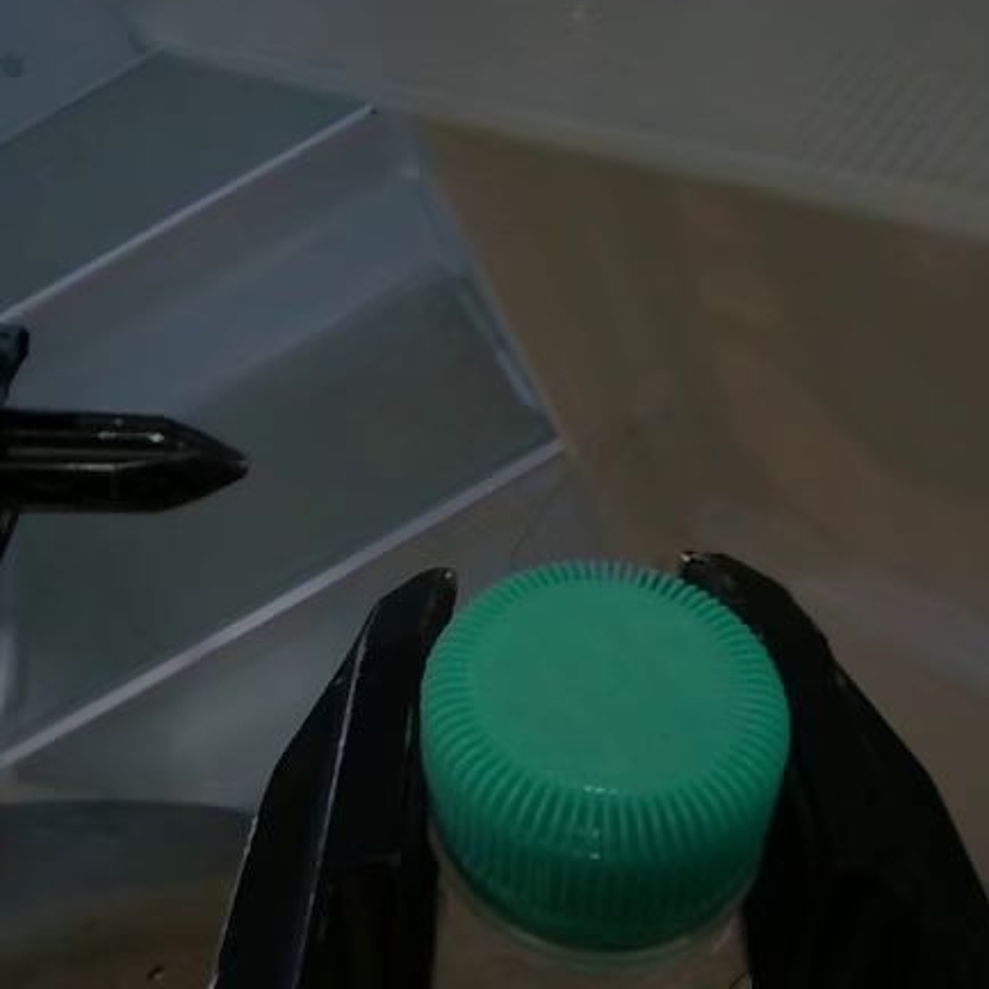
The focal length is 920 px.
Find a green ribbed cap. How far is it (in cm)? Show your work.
Pixel: (607, 709)
Opposite edges: (422, 755), (785, 755)
Span in pixels = 785 − 422 = 363 px
Real span ≈ 2.7 cm
Depth = focal length × real span / span in pixels = 920 × 2.7 / 363 = 6.8 cm
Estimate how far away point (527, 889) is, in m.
0.065
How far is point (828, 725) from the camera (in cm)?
7.3
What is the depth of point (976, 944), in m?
0.061
